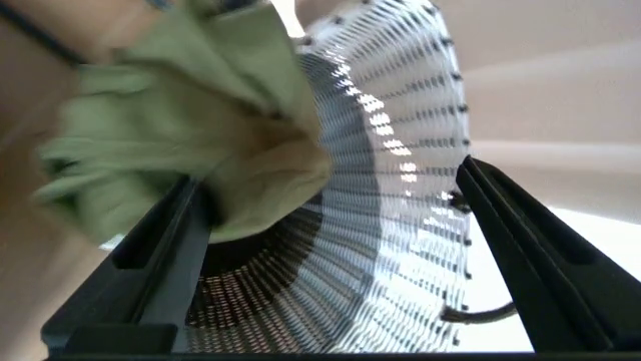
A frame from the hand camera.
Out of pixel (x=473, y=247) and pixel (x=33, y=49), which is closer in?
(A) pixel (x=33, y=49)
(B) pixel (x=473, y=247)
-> B
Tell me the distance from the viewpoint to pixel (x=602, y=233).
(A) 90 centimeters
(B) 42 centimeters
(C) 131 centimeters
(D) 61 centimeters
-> D
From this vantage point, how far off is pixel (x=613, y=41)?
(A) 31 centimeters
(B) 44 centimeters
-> B
